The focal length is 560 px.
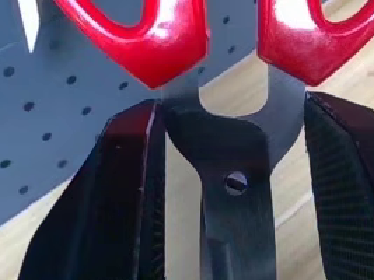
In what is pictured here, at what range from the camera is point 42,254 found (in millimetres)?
68

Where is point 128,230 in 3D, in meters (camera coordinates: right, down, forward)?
(-0.007, 0.011, 0.068)

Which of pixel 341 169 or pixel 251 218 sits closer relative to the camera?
pixel 341 169

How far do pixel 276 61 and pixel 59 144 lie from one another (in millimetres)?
223

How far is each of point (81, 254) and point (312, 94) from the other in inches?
1.95

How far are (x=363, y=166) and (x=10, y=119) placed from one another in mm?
224

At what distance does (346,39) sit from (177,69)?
29mm

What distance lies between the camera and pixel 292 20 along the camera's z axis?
8.9 centimetres

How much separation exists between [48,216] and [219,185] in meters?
0.04

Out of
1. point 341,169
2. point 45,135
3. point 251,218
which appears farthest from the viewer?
point 45,135

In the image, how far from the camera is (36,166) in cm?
30.0

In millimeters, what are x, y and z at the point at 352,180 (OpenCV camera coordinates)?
(22, 5, 75)

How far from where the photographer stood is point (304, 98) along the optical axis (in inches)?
3.77

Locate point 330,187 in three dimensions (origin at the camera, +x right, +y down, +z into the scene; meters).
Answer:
(0.022, 0.007, 0.087)

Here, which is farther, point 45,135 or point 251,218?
point 45,135

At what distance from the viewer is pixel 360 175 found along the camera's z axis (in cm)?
7.3

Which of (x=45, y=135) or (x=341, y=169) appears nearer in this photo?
(x=341, y=169)

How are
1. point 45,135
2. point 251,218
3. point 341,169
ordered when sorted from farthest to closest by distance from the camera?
1. point 45,135
2. point 251,218
3. point 341,169

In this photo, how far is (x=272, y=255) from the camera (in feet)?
0.34

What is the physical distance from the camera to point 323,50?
0.09m

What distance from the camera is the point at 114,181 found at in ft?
0.24

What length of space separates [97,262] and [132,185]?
0.49 inches

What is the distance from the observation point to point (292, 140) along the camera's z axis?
99mm
